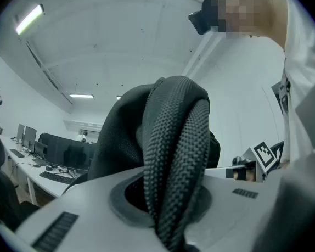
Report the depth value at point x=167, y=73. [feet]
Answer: 7.4 ft
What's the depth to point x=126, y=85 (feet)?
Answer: 9.0 ft
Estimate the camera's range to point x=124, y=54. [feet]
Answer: 5.3 ft
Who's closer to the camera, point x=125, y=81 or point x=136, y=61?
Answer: point x=136, y=61
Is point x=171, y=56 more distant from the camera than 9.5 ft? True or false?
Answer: false
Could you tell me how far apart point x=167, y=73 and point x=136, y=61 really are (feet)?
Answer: 3.2 ft
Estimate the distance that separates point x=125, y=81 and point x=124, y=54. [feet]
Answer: 3.3 ft
